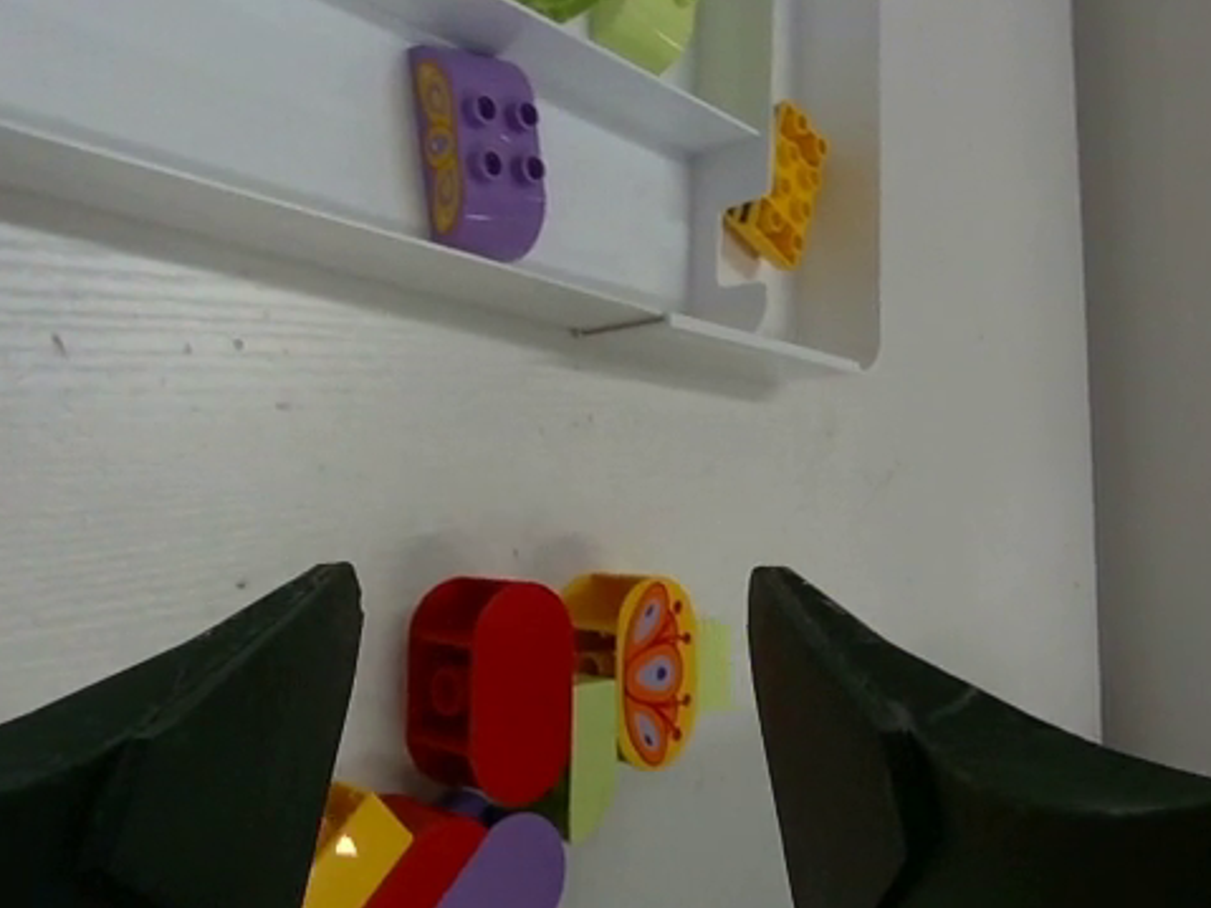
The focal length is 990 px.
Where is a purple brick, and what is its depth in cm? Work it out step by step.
Location: (474, 97)
Endpoints: (420, 158), (540, 144)
Apparent size = √((540 − 420)² + (158 − 144)²) = 121 px
Physical size ≈ 3.7 cm
Depth = focal length × physical size / apparent size = 990 × 3.7 / 121 = 30.3 cm
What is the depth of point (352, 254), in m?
0.26
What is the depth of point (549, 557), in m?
0.33
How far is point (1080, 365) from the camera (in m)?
0.70
